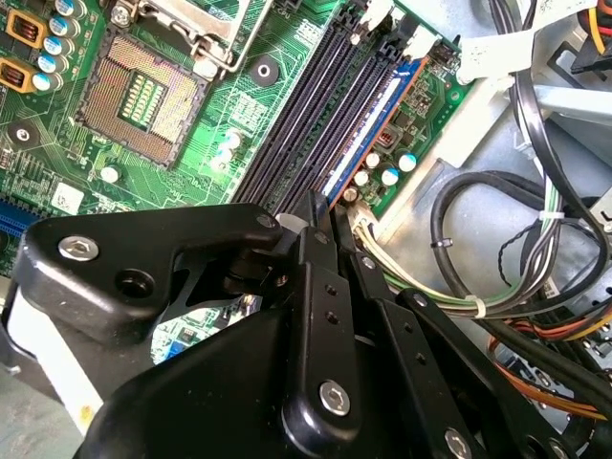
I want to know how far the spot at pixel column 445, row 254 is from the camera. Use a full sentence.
Seen from the camera, the spot at pixel column 445, row 254 lies at a depth of 7 inches.
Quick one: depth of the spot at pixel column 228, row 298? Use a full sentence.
Measured from the camera, the spot at pixel column 228, row 298 is 4 inches away.
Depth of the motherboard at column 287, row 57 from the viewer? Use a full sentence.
The estimated depth of the motherboard at column 287, row 57 from the camera is 6 inches.
